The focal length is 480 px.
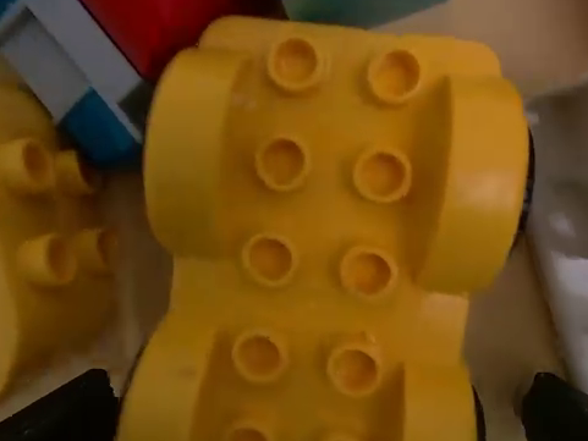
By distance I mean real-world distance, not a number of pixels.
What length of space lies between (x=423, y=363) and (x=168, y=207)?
0.141ft

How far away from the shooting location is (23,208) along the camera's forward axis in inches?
3.18

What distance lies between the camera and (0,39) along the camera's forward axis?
93 millimetres

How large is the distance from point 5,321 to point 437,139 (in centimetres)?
7.1

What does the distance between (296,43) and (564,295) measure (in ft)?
0.224

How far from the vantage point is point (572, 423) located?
75 millimetres

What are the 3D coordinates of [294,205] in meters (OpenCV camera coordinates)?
(0.000, -0.002, 0.070)

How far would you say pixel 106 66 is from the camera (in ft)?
0.291

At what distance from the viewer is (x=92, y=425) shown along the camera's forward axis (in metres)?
0.086

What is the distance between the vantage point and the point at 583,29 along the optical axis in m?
0.092

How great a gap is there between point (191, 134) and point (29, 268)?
0.120 ft

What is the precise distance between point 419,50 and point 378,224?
2.6 centimetres

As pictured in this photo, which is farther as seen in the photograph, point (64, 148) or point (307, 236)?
point (64, 148)

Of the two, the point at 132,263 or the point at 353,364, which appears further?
the point at 132,263

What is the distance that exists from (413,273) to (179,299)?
3.5cm

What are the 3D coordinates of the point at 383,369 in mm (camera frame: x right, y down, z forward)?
(13, 21, 67)

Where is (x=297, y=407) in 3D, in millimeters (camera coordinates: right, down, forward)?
(1, 27, 69)

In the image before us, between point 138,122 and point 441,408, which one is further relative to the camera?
point 138,122

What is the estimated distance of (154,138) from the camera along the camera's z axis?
0.065 metres

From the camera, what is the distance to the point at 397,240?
68 millimetres

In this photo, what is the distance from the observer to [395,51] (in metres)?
0.067
